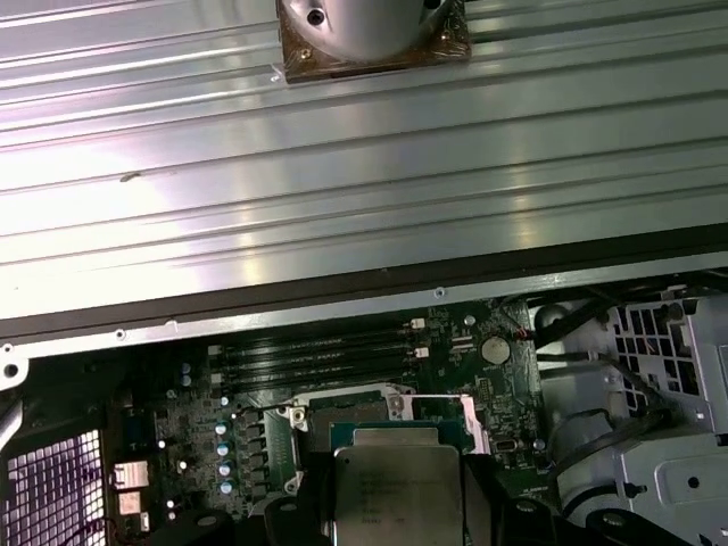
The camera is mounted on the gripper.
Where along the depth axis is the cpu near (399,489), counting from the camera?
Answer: 14.2 centimeters from the camera.
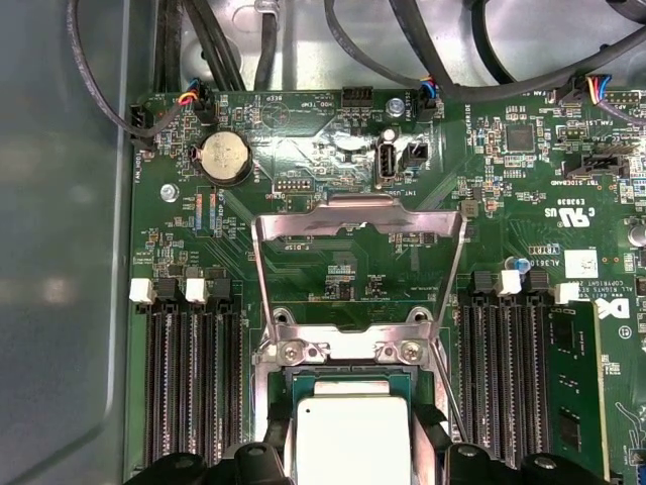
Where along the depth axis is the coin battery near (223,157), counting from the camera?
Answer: 16.2 centimeters from the camera.
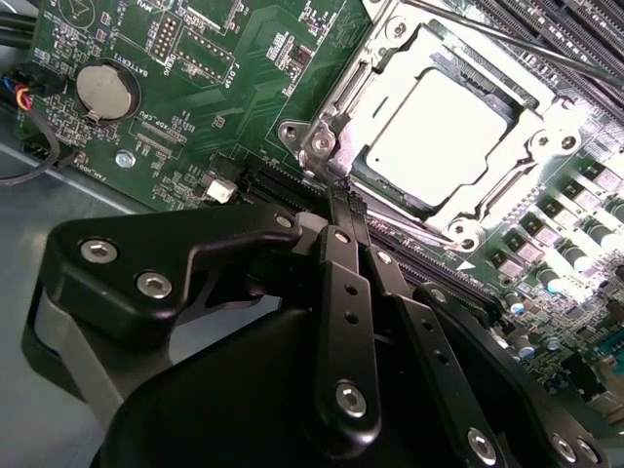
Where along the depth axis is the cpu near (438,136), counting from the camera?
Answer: 14.3 centimeters from the camera.
